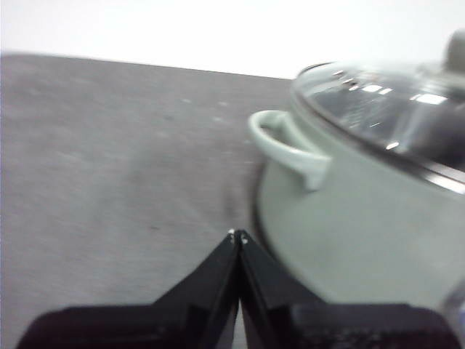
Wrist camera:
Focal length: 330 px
Need the left-right offset of the pot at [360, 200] wrt the fingertips. Round it. Reply in plain English.
Answer: Should be 3 inches to the right.
So how far away from us is the pot in this picture? Round it. Reply in plain English.
Answer: 8 inches or so.
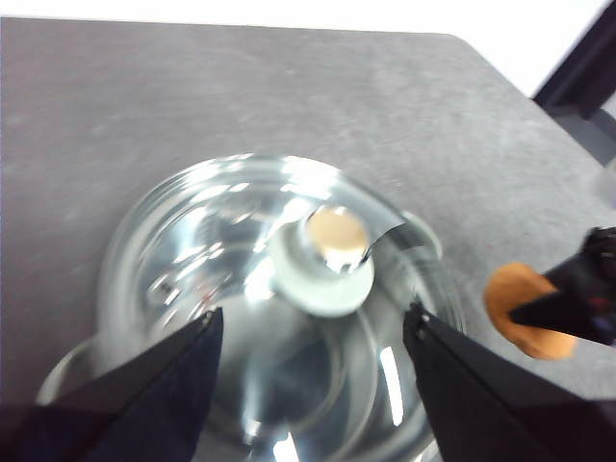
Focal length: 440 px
So how far away from us is the lid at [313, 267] in this picture? Round it. Reply in plain English.
Answer: 10 inches or so.
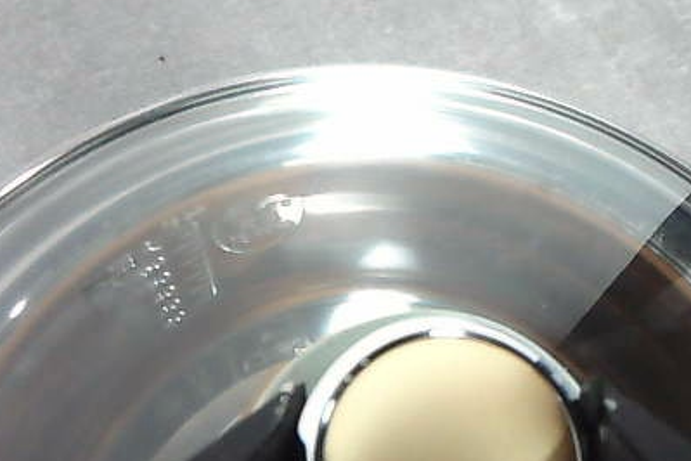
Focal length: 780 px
So how far away from us is the lid at [132, 292] in this picture? Round it. Reply in plain English.
Answer: 8 inches or so.
